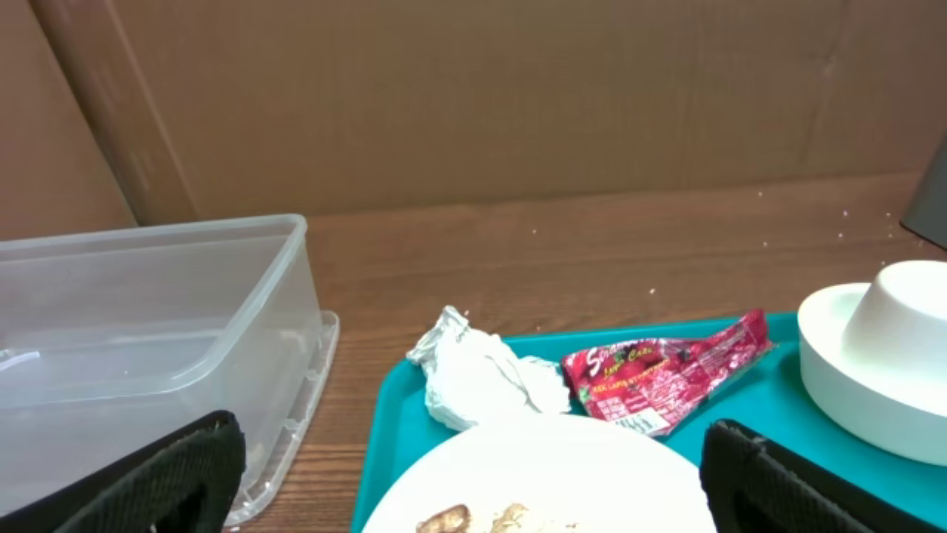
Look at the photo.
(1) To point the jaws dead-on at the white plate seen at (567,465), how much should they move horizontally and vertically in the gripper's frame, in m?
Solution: right: 0.050 metres, down: 0.136 metres
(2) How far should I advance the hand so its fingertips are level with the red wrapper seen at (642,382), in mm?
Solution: 170 millimetres
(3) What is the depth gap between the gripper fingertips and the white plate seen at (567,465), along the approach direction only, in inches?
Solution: 4.5 inches
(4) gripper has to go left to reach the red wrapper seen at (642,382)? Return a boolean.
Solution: false
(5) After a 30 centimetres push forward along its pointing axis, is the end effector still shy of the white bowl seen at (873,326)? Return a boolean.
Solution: false
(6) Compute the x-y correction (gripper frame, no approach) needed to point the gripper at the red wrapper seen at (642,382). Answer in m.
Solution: right: 0.106 metres, down: 0.126 metres
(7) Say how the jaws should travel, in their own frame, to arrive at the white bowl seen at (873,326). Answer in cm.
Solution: right: 21.4 centimetres, down: 6.8 centimetres, forward: 14.5 centimetres
